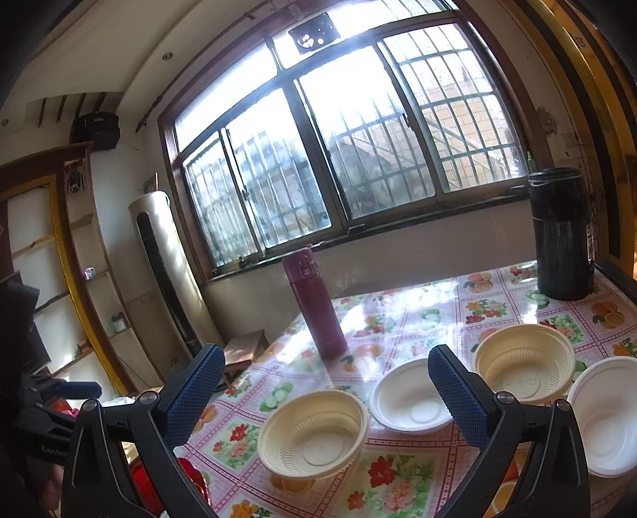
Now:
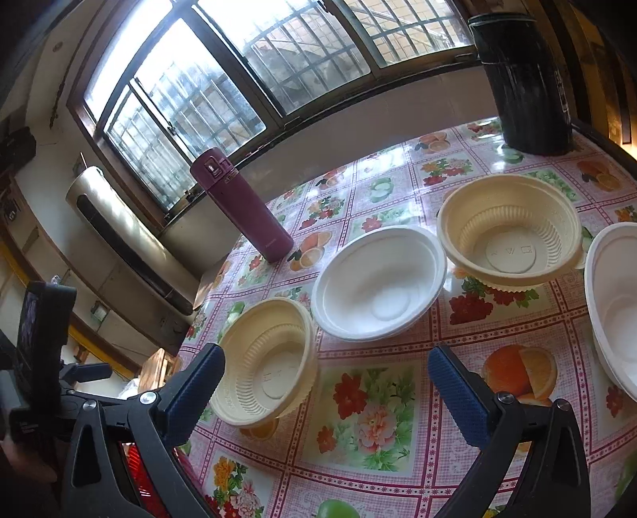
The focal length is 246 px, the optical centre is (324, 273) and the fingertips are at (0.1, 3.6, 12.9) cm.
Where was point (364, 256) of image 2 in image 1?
[413, 374]
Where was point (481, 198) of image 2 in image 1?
[508, 341]
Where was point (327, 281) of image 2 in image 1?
[382, 387]
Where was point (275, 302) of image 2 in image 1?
[337, 393]
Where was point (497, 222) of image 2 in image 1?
[515, 360]
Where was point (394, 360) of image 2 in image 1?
[421, 451]
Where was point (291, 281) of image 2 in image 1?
[342, 379]
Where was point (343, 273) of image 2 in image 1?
[395, 384]
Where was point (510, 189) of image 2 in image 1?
[531, 335]
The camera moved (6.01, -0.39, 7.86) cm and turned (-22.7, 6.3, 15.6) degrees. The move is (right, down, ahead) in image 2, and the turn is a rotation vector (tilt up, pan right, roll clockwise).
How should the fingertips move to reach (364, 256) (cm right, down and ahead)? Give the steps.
Same point in image 1: (413, 374)
Lens distortion: too large to triangulate
Estimated depth ≈ 26.4 cm
Right of the camera = (x − centre x) × depth ÷ focal length = (364 − 324) × 26.4 ÷ 246 = 4.3 cm
Down from the camera = (y − centre y) × depth ÷ focal length = (256 − 273) × 26.4 ÷ 246 = -1.8 cm
Offset = (right, down, depth) − fingertips = (4.3, -1.8, 26.4) − (0.1, 3.6, 12.9) = (4.2, -5.4, 13.5) cm
Between the fingers? no
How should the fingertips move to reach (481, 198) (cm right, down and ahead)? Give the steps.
Same point in image 1: (508, 341)
Lens distortion: too large to triangulate
Estimated depth ≈ 21.7 cm
Right of the camera ≈ 17.0 cm
Down from the camera ≈ -8.2 cm
Offset = (right, down, depth) − fingertips = (17.0, -8.2, 21.7) − (0.1, 3.6, 12.9) = (16.9, -11.8, 8.8) cm
Between the fingers? no
